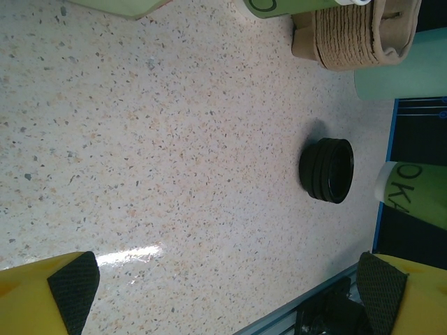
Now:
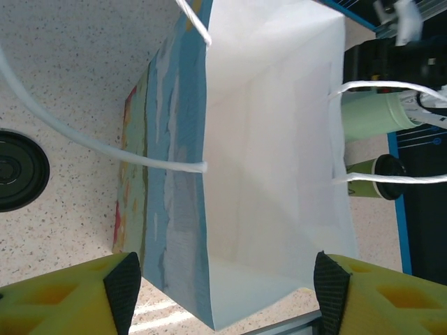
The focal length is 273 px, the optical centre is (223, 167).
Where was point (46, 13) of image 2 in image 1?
out of view
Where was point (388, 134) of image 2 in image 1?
[394, 97]
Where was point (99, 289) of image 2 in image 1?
on the gripper
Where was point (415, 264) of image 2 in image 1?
[382, 236]
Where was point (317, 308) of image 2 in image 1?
[305, 291]
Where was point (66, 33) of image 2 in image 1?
out of view
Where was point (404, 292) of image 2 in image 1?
on the gripper
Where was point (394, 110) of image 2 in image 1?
out of view
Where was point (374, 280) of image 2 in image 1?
on the gripper
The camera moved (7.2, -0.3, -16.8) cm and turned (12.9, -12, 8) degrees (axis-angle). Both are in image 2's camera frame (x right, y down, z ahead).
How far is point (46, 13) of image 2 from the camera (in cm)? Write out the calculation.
Match in image 1: out of view, so can't triangulate
Estimated depth ≈ 34.4 cm
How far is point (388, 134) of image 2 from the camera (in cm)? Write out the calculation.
Match in image 1: (394, 97)
Lens distortion: small
With the camera's turn undone = (394, 97) rotated by (-12.9, 12, -8) degrees = (467, 124)
Parallax in x = 467 − 388 = 79 px
Pixels from centre = 467 − 223 = 244 px
Depth = (focal length × move right − pixels from centre × move ahead) / parallax = (273 × 7.2 − 244 × (-16.8)) / 79 = (1965.6 − (-4099.2)) / 79 = 6064.8 / 79 = 76.8 cm
